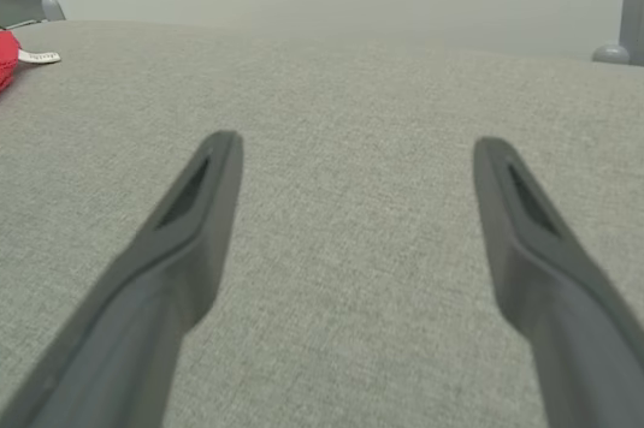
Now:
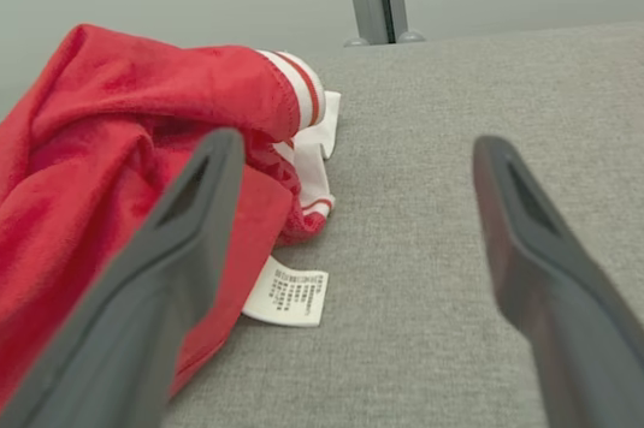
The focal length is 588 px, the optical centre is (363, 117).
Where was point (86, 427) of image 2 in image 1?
on the gripper
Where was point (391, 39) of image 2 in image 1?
out of view
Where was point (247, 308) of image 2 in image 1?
out of view
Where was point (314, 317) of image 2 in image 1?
out of view
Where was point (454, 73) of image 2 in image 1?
out of view
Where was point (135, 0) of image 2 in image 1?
out of view
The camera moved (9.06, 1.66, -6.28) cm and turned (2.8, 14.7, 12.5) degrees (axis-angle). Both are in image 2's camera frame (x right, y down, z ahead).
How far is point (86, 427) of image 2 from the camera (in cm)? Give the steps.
Match in image 1: it moves with the camera, so can't triangulate
Depth by eye ~ 5.7 cm
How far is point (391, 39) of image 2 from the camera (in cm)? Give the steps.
Match in image 1: out of view, so can't triangulate
Depth by eye ~ 75.3 cm
